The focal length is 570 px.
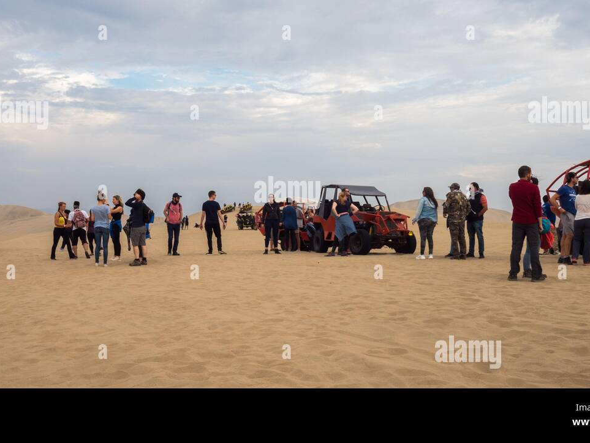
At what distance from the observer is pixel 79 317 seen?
7.79 meters

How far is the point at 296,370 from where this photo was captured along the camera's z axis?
16.4ft

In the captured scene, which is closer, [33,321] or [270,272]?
[33,321]

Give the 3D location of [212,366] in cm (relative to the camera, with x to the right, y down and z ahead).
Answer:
(-75, 131, 519)

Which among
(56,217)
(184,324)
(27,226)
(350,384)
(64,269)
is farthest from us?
(27,226)

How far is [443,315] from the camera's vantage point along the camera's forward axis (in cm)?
755

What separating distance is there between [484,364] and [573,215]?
9.93 metres

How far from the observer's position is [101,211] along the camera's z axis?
1482cm

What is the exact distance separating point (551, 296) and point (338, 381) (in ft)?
17.8

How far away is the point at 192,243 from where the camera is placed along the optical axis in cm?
3122

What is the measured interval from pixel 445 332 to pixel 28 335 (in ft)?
15.8

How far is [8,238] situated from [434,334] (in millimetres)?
35788

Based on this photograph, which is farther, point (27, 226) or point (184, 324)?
point (27, 226)

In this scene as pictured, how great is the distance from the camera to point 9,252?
73.1 feet

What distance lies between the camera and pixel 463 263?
48.1ft

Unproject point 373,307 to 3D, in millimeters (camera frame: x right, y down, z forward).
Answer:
(1124, 1227, 8258)

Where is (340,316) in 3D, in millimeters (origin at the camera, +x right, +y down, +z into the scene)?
(597, 1257, 7583)

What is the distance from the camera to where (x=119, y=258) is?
656 inches

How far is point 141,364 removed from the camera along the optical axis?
17.4 ft

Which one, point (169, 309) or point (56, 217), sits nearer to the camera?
point (169, 309)

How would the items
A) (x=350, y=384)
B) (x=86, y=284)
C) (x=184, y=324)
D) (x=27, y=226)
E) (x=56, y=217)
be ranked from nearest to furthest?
(x=350, y=384), (x=184, y=324), (x=86, y=284), (x=56, y=217), (x=27, y=226)

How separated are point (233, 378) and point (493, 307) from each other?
14.9 ft

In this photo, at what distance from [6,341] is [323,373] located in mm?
3747
